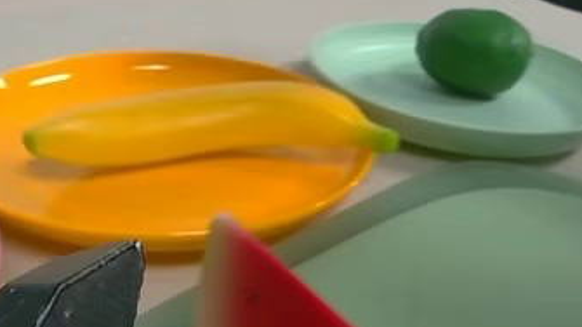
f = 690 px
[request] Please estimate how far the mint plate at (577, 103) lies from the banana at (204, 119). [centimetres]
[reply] 24.2 centimetres.
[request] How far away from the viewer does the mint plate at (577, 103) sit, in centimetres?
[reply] 42.7 centimetres.
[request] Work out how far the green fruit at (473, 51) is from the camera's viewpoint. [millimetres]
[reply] 403 millimetres.
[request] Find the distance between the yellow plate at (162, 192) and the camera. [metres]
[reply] 0.304 metres.
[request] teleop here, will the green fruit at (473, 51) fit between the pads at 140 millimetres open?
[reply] Yes.
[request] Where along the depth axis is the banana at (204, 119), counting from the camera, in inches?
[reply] 12.4 inches.
